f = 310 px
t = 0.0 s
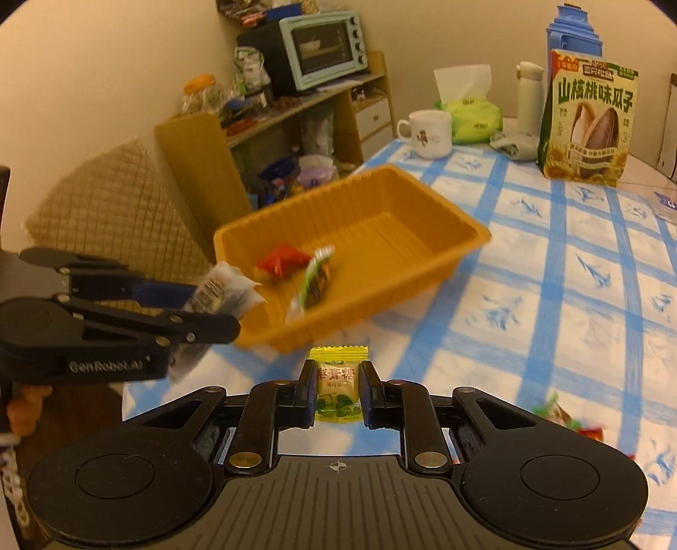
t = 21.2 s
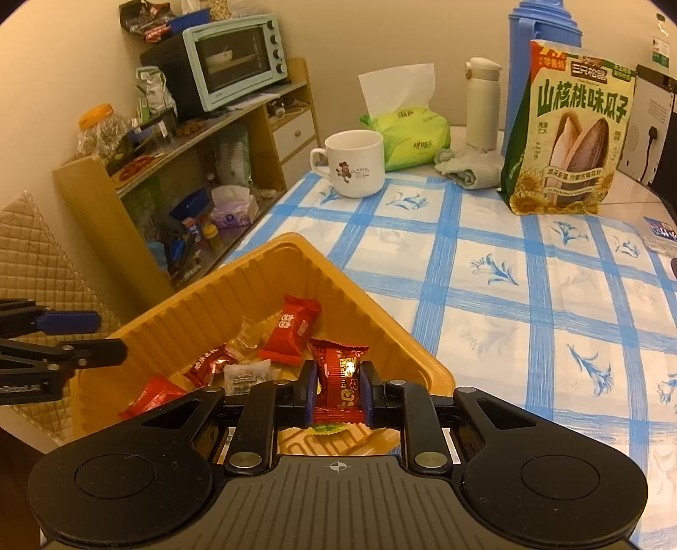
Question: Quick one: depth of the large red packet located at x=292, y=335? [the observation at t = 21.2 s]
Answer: 26.5 centimeters

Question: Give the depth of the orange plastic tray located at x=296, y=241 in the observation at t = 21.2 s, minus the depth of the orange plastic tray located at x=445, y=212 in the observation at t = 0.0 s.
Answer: -5.1 centimeters

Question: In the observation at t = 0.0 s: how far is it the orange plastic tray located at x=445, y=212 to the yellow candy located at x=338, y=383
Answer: 27.8 centimeters

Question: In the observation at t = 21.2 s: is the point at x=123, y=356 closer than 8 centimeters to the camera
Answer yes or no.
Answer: no

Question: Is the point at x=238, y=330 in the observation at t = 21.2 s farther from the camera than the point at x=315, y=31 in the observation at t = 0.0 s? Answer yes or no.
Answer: no

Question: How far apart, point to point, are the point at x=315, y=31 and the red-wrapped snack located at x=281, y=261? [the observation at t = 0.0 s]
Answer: 105.5 centimeters

